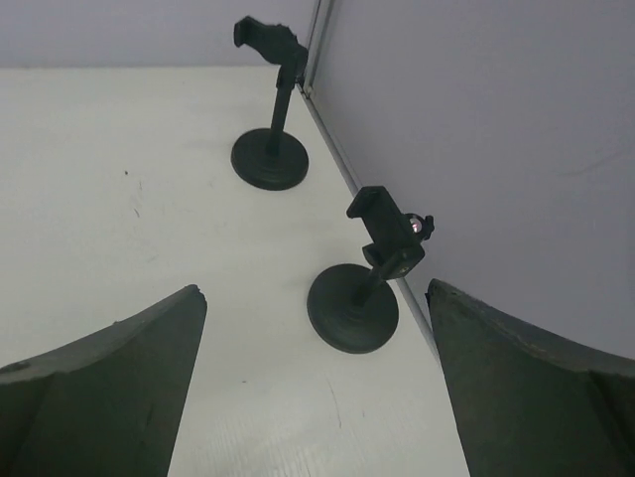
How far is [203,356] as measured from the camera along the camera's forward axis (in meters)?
0.399

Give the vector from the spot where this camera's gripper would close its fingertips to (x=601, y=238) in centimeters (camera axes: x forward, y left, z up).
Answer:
(16.9, -23.6, 2.1)

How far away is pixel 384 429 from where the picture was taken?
0.402 meters

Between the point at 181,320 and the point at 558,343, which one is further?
the point at 181,320

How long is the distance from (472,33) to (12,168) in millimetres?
548

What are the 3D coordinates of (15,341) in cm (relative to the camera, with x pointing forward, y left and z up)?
(36.5, 28.9, -9.3)

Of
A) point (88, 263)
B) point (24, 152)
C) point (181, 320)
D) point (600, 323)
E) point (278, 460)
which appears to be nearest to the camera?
point (181, 320)

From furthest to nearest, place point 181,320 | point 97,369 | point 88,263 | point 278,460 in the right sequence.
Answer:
point 88,263
point 278,460
point 181,320
point 97,369

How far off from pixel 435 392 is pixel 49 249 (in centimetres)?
45.7

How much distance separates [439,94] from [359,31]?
0.196 m

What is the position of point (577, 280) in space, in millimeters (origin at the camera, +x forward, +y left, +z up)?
(342, -231, -33)

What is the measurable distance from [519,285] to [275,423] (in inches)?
11.23

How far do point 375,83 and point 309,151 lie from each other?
0.138m

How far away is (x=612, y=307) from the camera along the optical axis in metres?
0.321

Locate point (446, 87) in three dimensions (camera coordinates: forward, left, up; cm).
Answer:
(43.7, -14.6, 17.6)

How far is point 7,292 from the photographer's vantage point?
38.6 cm

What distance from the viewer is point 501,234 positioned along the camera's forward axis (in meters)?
0.407

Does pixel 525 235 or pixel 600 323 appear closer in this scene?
pixel 600 323

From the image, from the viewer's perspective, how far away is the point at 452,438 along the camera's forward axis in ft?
1.354

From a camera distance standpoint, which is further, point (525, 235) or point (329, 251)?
point (329, 251)

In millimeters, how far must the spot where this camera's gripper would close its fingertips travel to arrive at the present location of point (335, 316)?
301

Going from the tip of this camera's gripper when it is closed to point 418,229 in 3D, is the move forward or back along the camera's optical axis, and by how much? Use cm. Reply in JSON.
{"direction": "forward", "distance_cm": 16.8}

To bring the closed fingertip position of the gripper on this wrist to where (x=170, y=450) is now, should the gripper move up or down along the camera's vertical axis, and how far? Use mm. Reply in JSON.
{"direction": "down", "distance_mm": 44}

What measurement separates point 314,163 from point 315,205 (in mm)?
82

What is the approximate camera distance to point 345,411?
1.321 feet

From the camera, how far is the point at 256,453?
0.363 meters

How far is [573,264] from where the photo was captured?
343 millimetres
